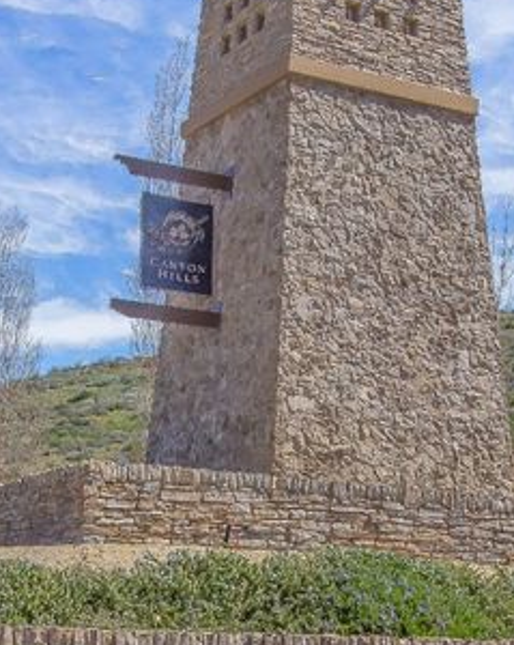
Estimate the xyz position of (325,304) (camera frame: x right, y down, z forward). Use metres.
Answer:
(0.94, -0.25, 18.25)

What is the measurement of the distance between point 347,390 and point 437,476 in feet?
5.89

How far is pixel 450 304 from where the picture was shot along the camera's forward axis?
1923 cm

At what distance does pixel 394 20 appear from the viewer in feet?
65.2

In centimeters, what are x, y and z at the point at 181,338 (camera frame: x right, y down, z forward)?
(-115, 25, 2059)

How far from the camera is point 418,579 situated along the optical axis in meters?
11.8

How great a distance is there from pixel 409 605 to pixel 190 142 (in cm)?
1207

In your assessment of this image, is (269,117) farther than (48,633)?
Yes

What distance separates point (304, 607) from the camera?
1069cm

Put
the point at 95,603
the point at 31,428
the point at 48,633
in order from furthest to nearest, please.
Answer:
the point at 31,428 > the point at 95,603 > the point at 48,633

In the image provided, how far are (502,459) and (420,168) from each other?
4414 mm

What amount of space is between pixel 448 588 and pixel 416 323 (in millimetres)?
7421

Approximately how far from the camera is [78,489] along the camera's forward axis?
14.8 meters

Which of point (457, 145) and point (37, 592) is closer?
point (37, 592)

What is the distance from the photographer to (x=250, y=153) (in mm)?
19579

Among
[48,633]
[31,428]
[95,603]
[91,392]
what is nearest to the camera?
[48,633]

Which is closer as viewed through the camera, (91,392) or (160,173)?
(160,173)

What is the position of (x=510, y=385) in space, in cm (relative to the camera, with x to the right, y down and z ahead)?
(910, 227, 4735)

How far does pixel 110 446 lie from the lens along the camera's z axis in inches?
1610

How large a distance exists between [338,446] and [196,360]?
3136mm

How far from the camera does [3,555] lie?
14232 millimetres

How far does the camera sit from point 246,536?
595 inches

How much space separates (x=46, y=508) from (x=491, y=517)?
17.8 feet
